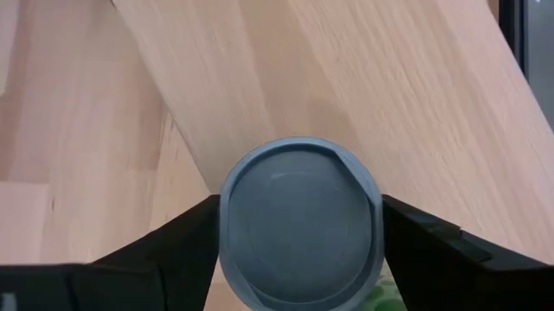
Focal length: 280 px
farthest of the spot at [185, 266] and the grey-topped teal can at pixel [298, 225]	The grey-topped teal can at pixel [298, 225].
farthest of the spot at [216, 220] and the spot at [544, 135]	The spot at [544, 135].
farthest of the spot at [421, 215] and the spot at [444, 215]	The spot at [444, 215].
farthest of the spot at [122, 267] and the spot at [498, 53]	The spot at [498, 53].
